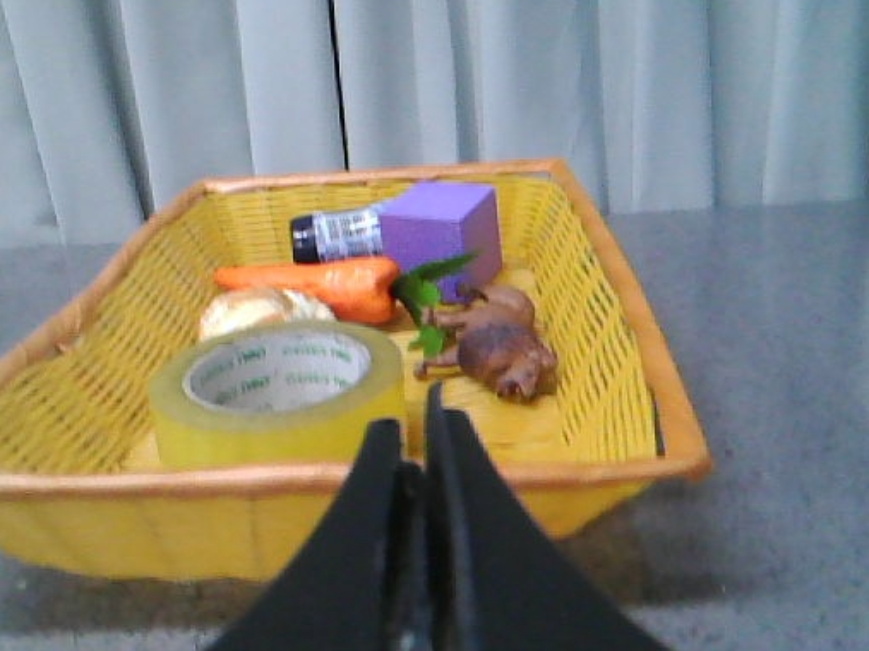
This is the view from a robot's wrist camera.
Always grabbing the leftmost remaining item in view, which of the tape or the purple block seen at (434,221) gets picked second?
the purple block

Moving the tape away from the photo's centre by pushing: which side is the pusher on, left or right?
right

Suppose the image is cut down the middle and the two halves trade places. Would the part of the yellow basket seen at (38,458) then sit in the right-hand half?
yes

To drag the yellow basket seen at (38,458) away from the centre of the photo, which way should it be pulled, right or left?
left

Reading the photo as a north-up map, which of the purple block seen at (434,221) or the tape would you reach first when walking in from its southern edge?
the tape

